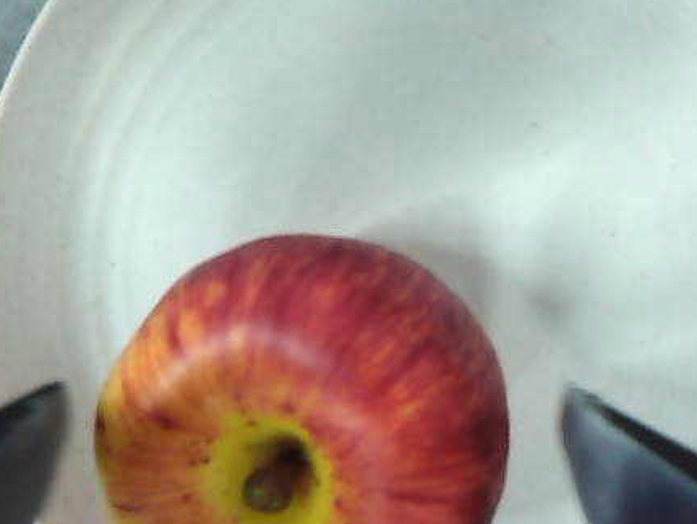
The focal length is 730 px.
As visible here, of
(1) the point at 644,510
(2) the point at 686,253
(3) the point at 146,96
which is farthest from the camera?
(3) the point at 146,96

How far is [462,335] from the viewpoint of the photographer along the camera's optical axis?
11.6 centimetres

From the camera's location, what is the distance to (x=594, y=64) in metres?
0.16

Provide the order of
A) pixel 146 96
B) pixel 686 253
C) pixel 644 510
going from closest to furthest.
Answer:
pixel 644 510
pixel 686 253
pixel 146 96

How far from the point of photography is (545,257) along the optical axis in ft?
0.54

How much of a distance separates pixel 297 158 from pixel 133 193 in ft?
0.14

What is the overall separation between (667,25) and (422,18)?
0.05 meters

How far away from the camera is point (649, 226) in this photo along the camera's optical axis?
158mm

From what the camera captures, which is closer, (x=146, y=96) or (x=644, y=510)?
(x=644, y=510)

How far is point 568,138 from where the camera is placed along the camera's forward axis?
0.16m

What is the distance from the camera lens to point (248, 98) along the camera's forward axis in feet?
0.60

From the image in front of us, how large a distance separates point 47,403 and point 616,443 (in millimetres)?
91

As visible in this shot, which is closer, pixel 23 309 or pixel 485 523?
pixel 485 523

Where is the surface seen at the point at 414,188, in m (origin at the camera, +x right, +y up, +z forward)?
(0.015, 0.017, 0.172)

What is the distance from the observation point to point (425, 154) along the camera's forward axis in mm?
172

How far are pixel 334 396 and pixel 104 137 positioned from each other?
10.4 cm

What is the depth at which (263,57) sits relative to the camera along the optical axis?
181 mm

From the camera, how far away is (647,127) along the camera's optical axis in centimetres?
15.8

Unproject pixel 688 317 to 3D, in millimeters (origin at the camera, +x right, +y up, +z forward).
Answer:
(72, -12, 157)

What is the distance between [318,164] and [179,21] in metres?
0.05

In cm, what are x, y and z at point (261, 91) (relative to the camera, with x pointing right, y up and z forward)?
(-2.2, 4.2, 18.1)

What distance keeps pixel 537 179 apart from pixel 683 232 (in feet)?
0.10

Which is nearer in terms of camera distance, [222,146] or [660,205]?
[660,205]
